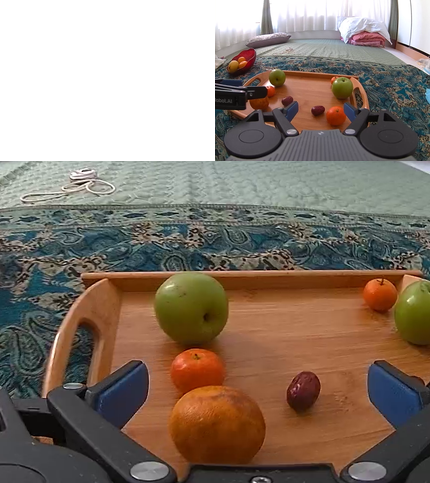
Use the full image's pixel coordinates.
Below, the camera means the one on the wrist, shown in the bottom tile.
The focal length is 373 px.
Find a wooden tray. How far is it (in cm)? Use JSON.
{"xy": [79, 319], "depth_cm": 25.8}
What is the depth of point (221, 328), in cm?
28.5
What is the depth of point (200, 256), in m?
0.426
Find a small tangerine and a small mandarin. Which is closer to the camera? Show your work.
Small tangerine: pixel (380, 294), depth ≈ 35.4 cm
Small mandarin: pixel (197, 370), depth ≈ 23.2 cm
Comparison: 23.2 < 35.4
Answer: small mandarin
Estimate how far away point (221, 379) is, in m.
0.241
